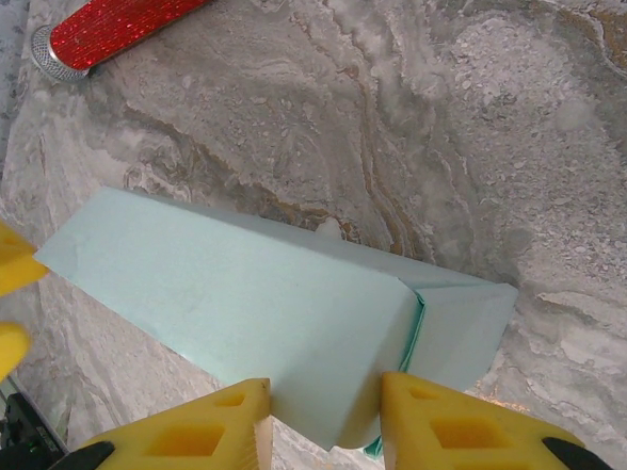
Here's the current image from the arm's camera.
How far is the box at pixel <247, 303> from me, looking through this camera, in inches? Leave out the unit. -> 4.4
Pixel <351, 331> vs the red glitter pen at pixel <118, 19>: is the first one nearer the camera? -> yes
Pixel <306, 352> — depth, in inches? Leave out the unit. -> 3.8
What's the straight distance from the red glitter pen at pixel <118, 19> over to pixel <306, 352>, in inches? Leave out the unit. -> 13.0
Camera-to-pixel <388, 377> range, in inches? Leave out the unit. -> 3.4
